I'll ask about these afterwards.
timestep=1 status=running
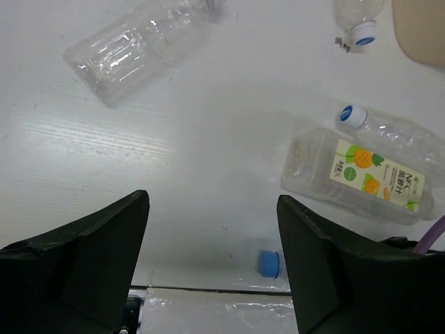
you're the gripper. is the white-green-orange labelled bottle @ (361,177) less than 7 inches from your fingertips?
No.

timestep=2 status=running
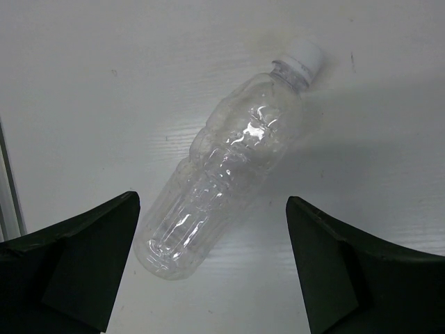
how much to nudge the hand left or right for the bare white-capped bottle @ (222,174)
Right: 0.2 inches.

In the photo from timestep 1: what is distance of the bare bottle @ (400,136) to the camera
17.2 inches.

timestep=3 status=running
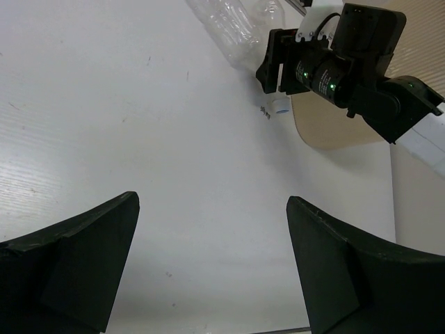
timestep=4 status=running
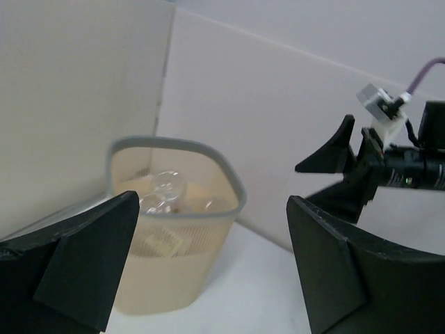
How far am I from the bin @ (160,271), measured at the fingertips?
15.0 inches.

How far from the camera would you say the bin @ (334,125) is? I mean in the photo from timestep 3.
20.4 inches.

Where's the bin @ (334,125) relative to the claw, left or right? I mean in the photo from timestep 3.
Right.

